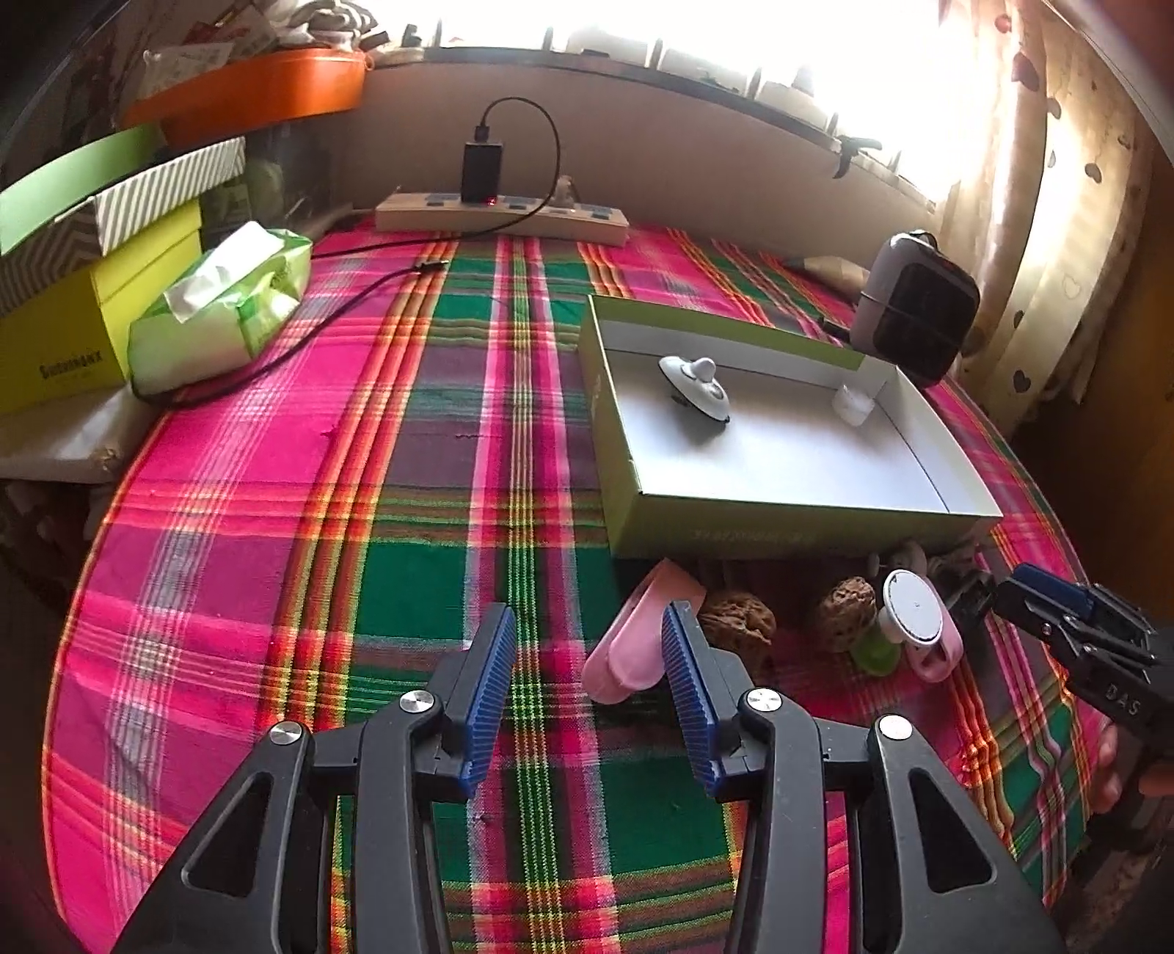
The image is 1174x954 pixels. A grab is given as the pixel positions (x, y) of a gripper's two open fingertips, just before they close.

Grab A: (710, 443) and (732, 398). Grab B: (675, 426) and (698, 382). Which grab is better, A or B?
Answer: B

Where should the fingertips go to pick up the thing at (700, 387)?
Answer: [[628, 374], [749, 426]]

